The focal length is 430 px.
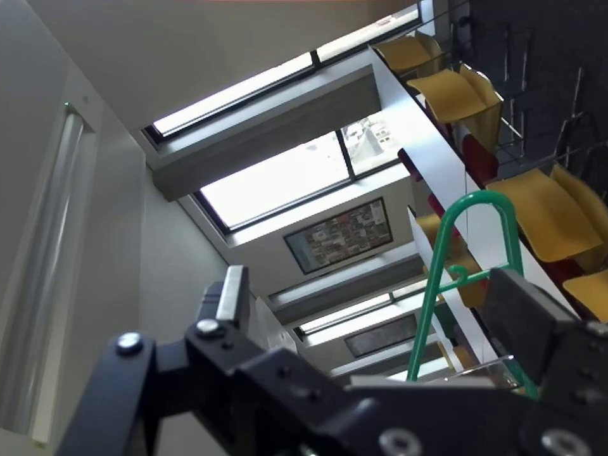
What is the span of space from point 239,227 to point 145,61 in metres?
2.190

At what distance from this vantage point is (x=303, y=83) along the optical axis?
12.616 ft

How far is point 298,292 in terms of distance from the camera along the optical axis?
5.726 meters

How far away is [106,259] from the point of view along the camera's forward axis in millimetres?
1746

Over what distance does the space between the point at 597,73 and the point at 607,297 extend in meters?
1.247

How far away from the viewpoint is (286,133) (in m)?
3.929

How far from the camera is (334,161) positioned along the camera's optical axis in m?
4.654

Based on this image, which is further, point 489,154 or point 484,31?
point 484,31

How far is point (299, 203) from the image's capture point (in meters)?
4.895

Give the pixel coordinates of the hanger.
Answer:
(429, 304)

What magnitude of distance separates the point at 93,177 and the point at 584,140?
2605 mm

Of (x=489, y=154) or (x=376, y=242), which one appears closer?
(x=489, y=154)

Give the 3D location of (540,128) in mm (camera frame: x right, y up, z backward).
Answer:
(1528, 643, -2904)

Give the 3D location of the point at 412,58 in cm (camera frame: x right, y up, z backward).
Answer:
(71.0, 111.4, -289.5)

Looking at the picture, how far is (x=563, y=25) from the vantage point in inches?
92.13

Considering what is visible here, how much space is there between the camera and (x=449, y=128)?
260.2 centimetres

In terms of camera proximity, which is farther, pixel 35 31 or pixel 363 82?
pixel 363 82

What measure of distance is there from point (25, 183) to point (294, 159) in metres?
3.223
